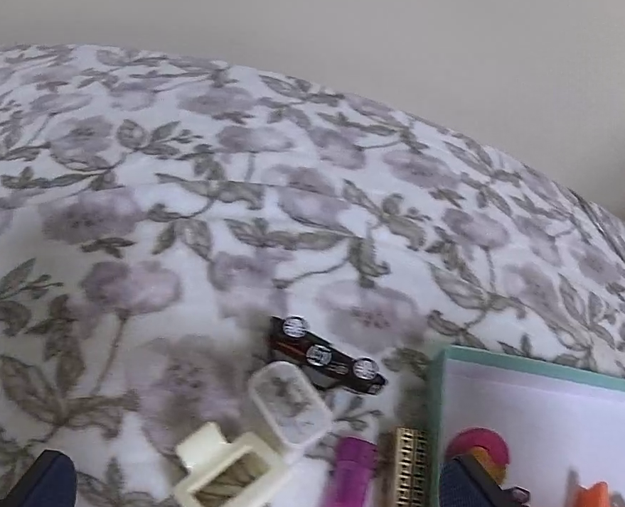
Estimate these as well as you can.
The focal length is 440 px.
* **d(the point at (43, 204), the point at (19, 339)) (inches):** 4.1
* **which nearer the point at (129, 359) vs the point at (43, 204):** point at (129, 359)
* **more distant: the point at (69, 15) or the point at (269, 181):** point at (69, 15)
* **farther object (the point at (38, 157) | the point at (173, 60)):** point at (173, 60)
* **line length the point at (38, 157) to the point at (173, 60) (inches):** 8.5
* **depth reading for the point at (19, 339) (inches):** 8.6
